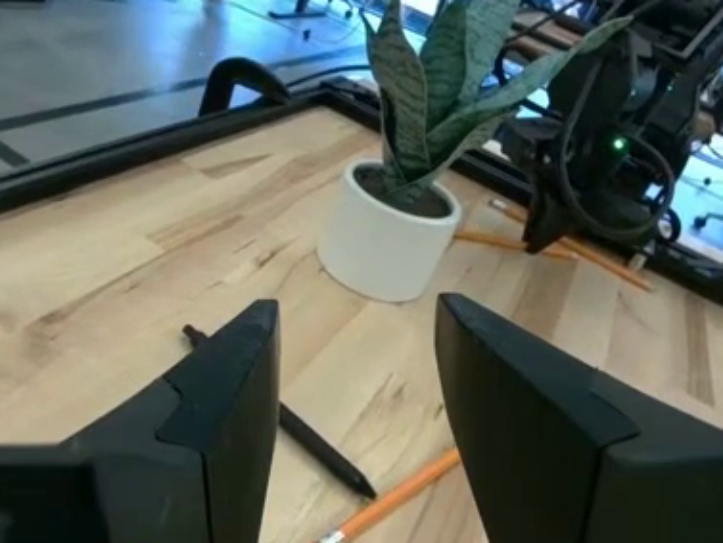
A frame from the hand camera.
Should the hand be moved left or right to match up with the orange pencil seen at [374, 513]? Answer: Going by the photo, right.
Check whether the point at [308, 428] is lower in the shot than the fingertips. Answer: Yes.
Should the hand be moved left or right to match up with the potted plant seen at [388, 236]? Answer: Going by the photo, right.
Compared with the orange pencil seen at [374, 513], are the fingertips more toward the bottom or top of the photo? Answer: The fingertips are nearer the top of the photo than the orange pencil seen at [374, 513].
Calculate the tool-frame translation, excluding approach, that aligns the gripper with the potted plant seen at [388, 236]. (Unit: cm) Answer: The sideways and vertical offset from the gripper's axis to the potted plant seen at [388, 236] is 5.4 centimetres to the right and 11.3 centimetres down.
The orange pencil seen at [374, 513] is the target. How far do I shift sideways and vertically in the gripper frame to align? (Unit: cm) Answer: It's 2.8 centimetres to the right and 19.1 centimetres down in the gripper's frame.
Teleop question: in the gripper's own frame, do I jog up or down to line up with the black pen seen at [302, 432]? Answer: For pointing at the black pen seen at [302, 432], the required vertical shift in gripper coordinates is down.
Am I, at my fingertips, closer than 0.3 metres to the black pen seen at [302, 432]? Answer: Yes
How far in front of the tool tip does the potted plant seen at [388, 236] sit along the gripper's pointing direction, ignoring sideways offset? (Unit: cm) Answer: That'd be 32.2 centimetres.
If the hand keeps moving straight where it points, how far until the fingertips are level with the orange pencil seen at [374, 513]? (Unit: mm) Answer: Still 145 millimetres.
